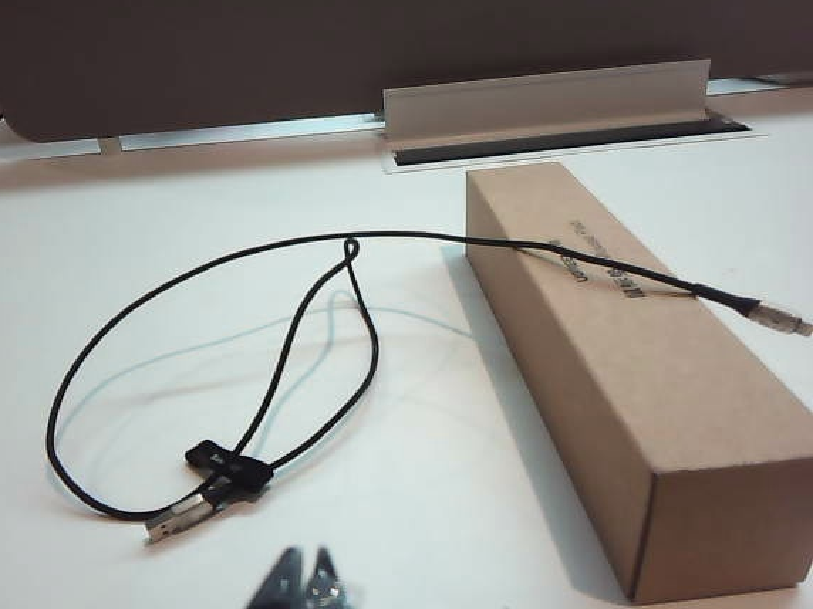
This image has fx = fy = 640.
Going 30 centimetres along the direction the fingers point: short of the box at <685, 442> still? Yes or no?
no

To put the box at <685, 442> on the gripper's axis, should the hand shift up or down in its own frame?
down

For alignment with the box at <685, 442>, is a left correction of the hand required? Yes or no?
no

